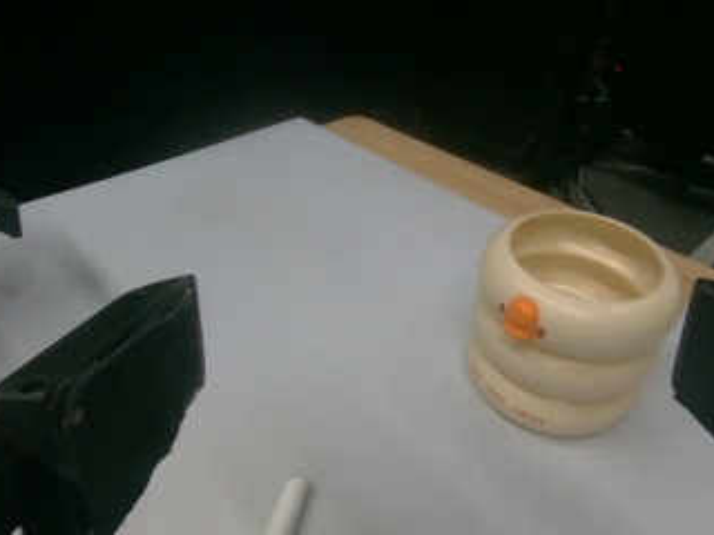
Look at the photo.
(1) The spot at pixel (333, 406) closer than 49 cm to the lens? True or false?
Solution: True
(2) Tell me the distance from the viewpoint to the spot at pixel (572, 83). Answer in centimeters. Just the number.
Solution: 148.3
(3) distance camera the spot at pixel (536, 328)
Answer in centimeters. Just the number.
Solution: 22.6
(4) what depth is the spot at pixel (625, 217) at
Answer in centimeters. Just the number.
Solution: 159.9
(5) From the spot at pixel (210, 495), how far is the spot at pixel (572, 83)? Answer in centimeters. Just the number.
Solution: 160.2
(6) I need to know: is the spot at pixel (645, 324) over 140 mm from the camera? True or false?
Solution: True
